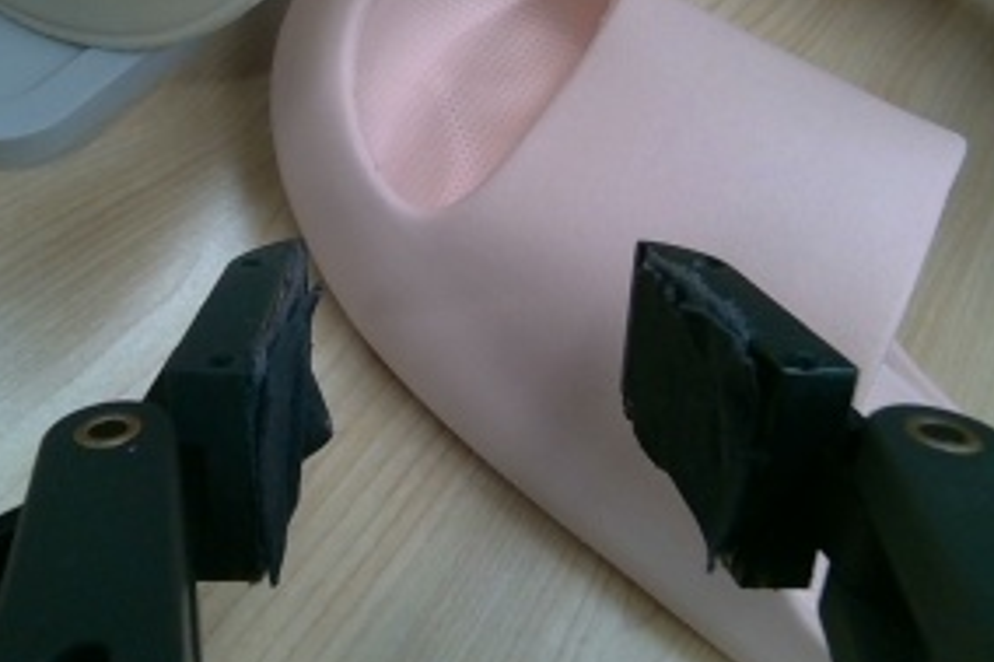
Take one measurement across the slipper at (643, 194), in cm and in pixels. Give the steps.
Physical size ≈ 10.6 cm
Edge pixels: (504, 475), (729, 24)
Size in pixels = √((729 − 504)² + (475 − 24)²) = 504 px
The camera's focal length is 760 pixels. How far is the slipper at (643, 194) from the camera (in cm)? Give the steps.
Depth = focal length × physical size / size in pixels = 760 × 10.6 / 504 = 16.0 cm
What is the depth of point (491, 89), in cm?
18.6
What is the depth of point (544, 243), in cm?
14.2
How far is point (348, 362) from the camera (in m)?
0.17
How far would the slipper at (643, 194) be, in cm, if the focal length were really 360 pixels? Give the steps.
Depth = focal length × physical size / size in pixels = 360 × 10.6 / 504 = 7.6 cm
